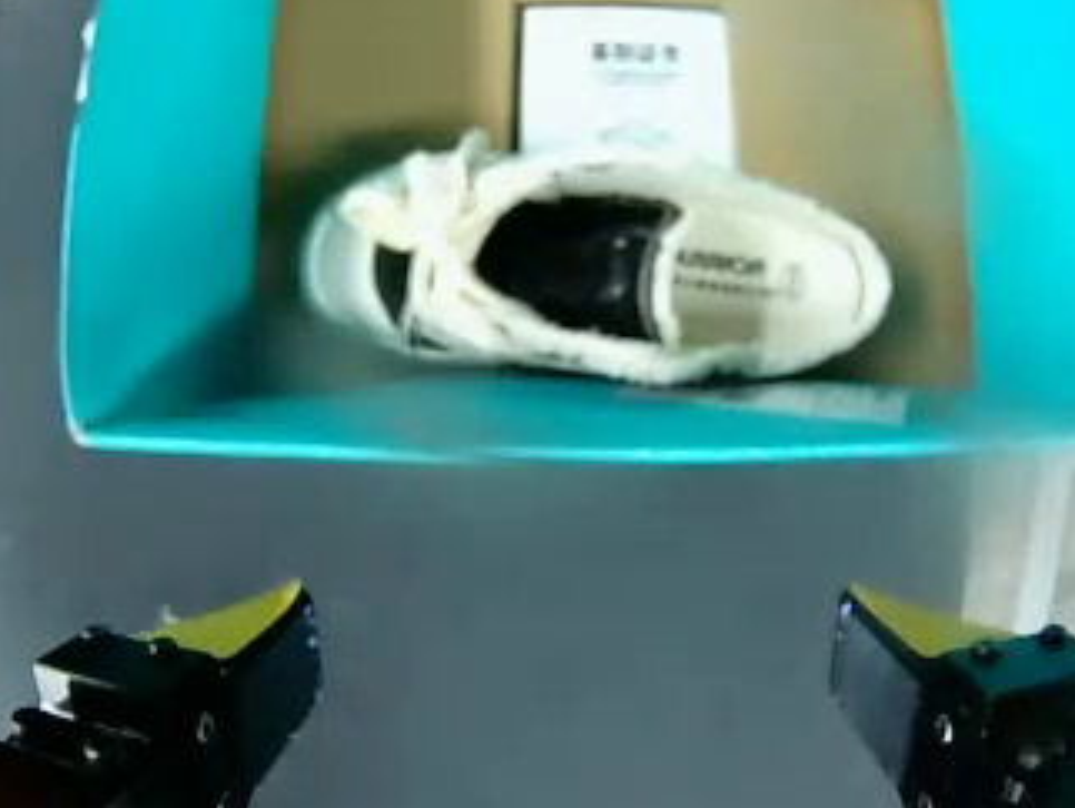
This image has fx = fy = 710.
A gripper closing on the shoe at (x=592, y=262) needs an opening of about 8 centimetres.
